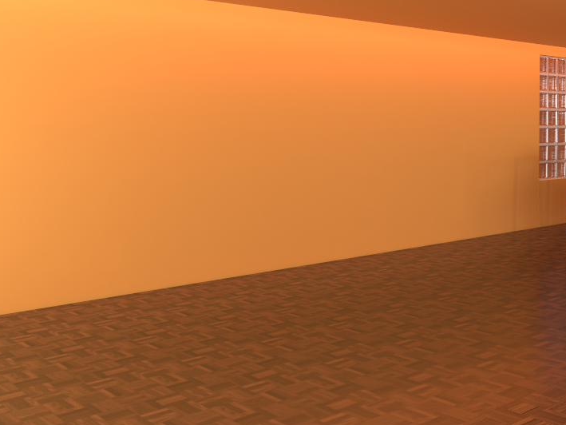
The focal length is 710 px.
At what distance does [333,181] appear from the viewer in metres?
5.32

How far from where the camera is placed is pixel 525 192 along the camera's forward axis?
7.02 metres

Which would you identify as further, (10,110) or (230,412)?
(10,110)

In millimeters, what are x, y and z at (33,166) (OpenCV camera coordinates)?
(-1369, -252, 3841)

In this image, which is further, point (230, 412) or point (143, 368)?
point (143, 368)

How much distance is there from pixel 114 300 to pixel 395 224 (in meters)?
2.59

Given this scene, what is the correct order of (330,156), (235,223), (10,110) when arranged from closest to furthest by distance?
(10,110) < (235,223) < (330,156)

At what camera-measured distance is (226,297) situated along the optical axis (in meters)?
4.14

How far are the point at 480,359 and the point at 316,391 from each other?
768 millimetres

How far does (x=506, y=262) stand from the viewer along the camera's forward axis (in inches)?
205

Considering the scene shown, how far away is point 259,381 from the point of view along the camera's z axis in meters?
2.68

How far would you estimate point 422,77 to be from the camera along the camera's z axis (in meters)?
5.91

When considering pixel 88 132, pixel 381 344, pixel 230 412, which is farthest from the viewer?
pixel 88 132

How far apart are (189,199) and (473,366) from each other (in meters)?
2.26

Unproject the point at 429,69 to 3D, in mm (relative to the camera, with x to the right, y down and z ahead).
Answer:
(1227, -1199, 5965)

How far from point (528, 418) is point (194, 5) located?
3.20 metres

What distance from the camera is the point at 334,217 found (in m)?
5.36

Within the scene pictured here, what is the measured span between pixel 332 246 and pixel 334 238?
0.20 feet

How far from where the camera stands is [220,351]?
3074mm

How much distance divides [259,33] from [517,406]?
3.16 meters

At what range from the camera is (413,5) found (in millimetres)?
4308

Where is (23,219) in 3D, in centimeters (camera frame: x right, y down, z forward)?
(-142, 4, 382)

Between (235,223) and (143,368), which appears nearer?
(143,368)
